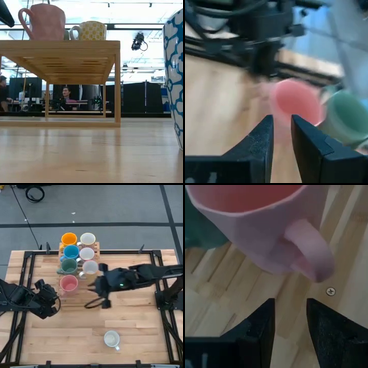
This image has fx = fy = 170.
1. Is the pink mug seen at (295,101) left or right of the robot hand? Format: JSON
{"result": "right"}
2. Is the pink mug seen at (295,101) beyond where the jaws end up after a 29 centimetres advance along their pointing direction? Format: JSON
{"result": false}
